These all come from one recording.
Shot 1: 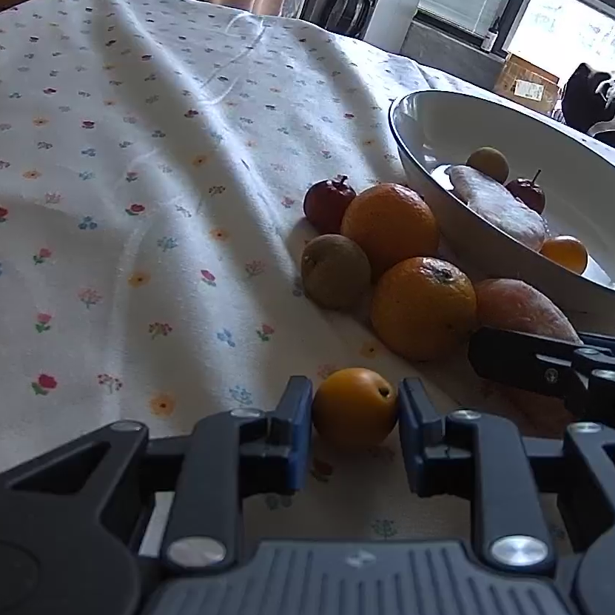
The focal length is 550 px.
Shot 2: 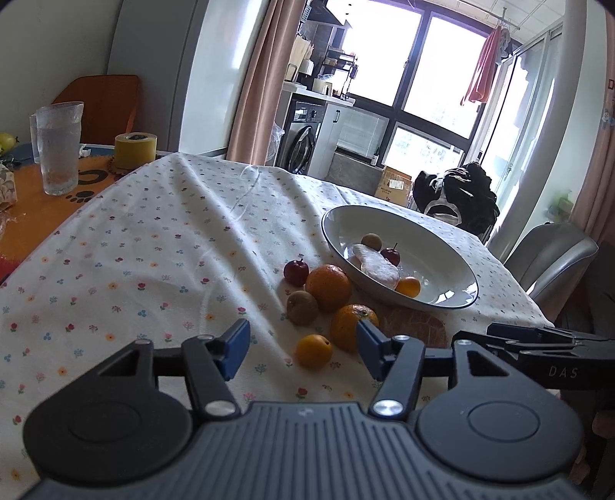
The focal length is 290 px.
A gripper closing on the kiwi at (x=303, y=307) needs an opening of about 26 millimeters.
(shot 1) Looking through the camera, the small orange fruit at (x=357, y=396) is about 145 millimeters away.
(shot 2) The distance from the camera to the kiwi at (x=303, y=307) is 225 millimeters.
